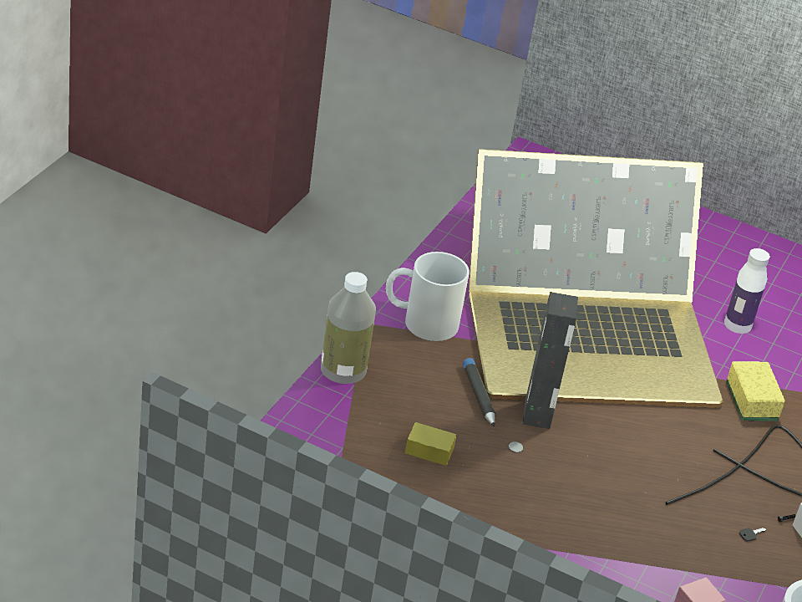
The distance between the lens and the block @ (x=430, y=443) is 2.44 m.
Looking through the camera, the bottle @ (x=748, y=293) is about 2.72 m away.
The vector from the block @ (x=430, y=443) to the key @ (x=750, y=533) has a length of 0.45 m.
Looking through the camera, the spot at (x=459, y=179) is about 4.11 m away.
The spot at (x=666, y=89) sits 2.94 m from the camera.
